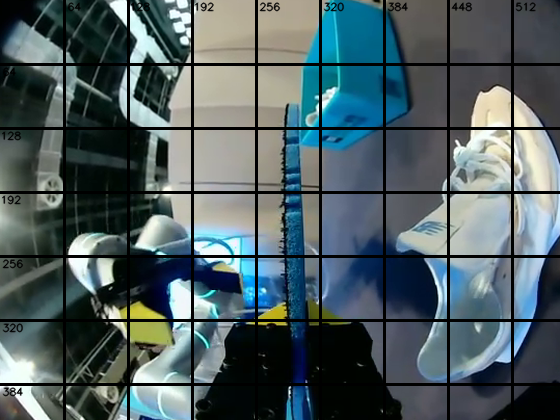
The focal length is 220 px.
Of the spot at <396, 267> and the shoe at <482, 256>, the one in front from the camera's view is the shoe at <482, 256>.
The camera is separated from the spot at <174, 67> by 5.05 m.
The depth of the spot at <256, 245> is 2.06 m.
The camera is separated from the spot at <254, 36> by 1.69 m.
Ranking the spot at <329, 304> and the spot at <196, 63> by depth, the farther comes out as the spot at <196, 63>.
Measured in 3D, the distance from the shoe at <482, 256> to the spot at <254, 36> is 2.42 m.
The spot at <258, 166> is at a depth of 1.86 m.
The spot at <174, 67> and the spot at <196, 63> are 5.08 m apart.
